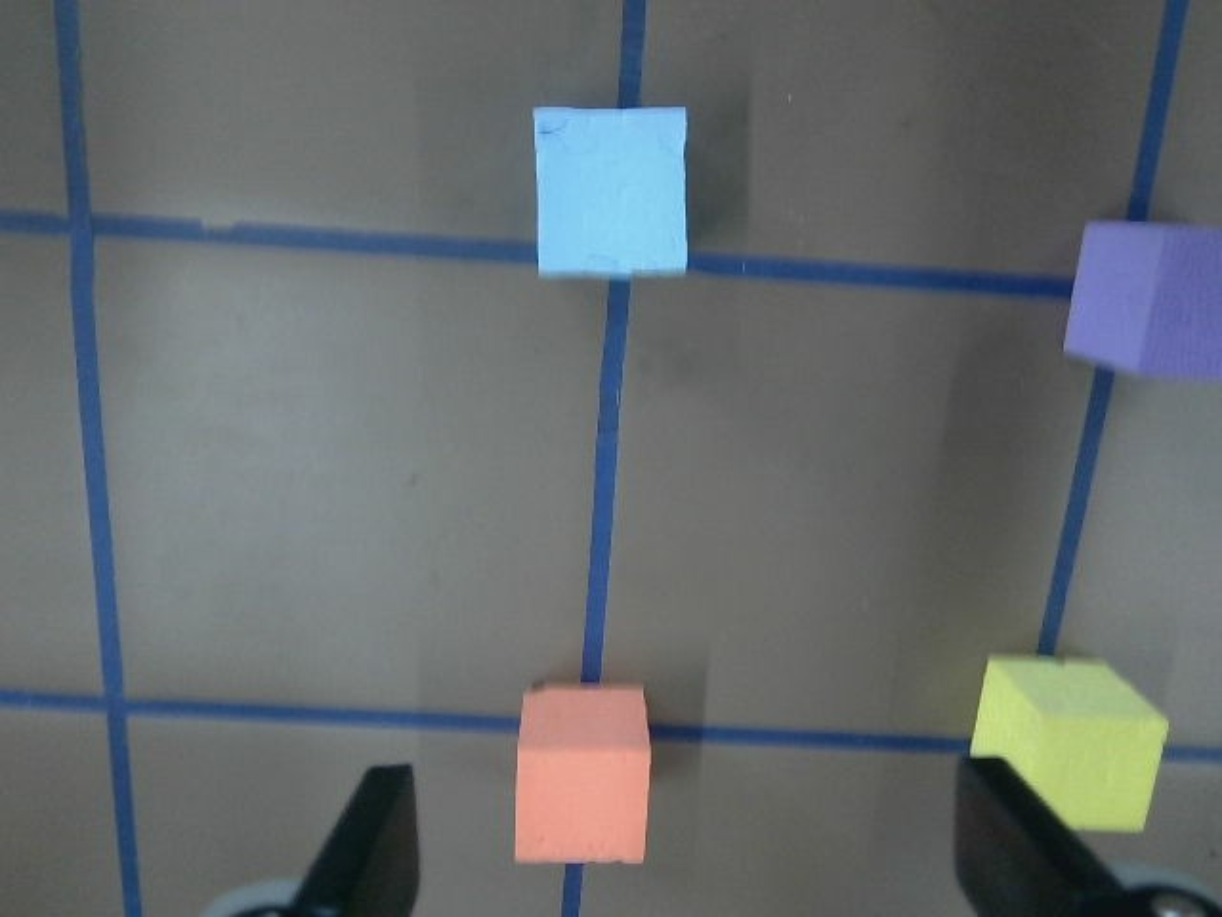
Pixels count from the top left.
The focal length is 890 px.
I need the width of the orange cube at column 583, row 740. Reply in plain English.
5.9 centimetres
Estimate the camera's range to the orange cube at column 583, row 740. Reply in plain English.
Maybe 40.9 centimetres.
